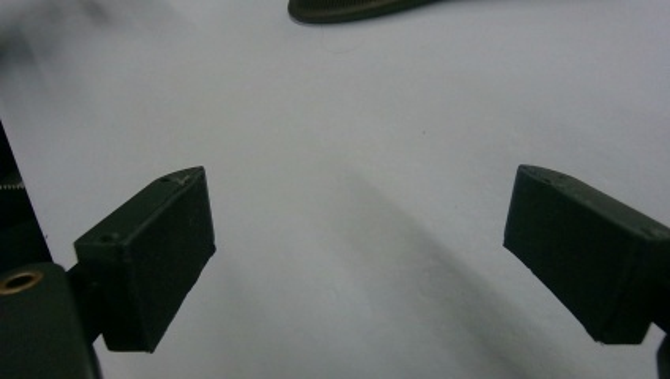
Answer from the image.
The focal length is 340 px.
### I'd like the distance from the camera to the point at (152,142). Answer in millimetres. Roughly is fine. Reply in plain English.
Close to 217 millimetres.

### Estimate, in the real 3D scene, the distance from the point at (280,30) to the point at (52,303). Answer in millimetres. Roughly is fine. Reply in plain English.
approx 224 millimetres

### the depth at the point at (346,289) in millimetres? Roughly is fine. Reply in plain English.
Around 142 millimetres.

### Is the point at (146,144) less than 500 millimetres out from the lens? Return a boolean.
true

### please estimate depth for the point at (280,30)
Answer in millimetres. Roughly is fine. Reply in plain English.
Estimated at 238 millimetres.

### Do you think the point at (503,262) or the point at (52,303) is closer to the camera? Reply in plain English.
the point at (52,303)

